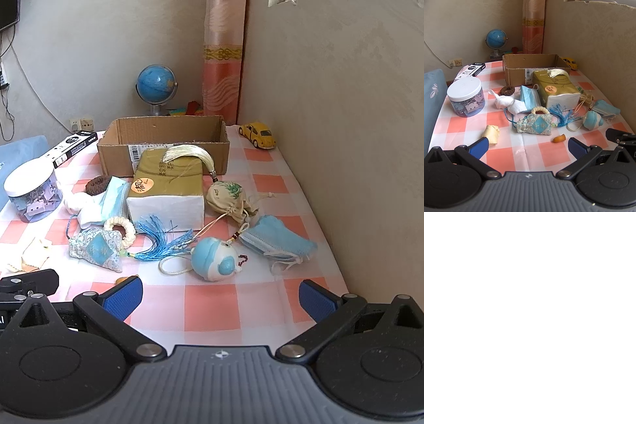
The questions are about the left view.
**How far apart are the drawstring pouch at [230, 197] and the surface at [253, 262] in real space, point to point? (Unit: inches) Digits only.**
4.1

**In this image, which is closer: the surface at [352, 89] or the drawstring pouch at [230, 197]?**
surface at [352, 89]

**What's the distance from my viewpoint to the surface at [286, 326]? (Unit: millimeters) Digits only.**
219

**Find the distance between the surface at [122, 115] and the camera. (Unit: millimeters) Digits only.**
1316

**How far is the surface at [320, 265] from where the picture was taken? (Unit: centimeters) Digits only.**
28.0

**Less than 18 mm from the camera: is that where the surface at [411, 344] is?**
no

